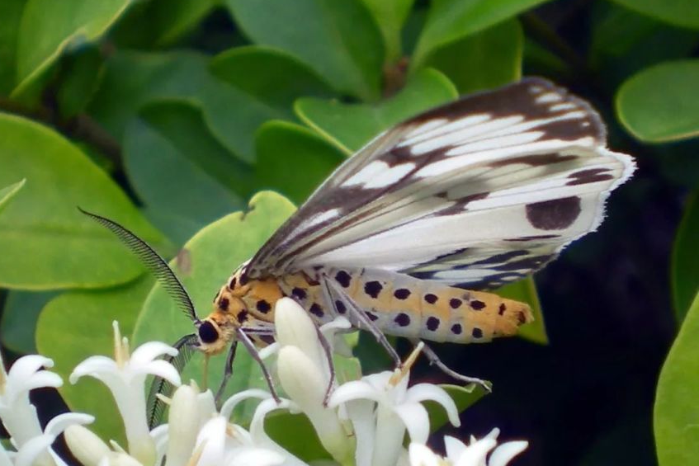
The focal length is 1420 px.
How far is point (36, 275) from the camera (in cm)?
9.0
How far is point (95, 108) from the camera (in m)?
0.11
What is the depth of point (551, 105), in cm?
7.7
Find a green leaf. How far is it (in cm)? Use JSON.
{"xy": [207, 280], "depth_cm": 8.8}
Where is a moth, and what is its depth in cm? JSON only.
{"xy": [423, 226], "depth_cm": 8.6}
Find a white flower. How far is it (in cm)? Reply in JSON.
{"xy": [389, 420], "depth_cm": 7.4}
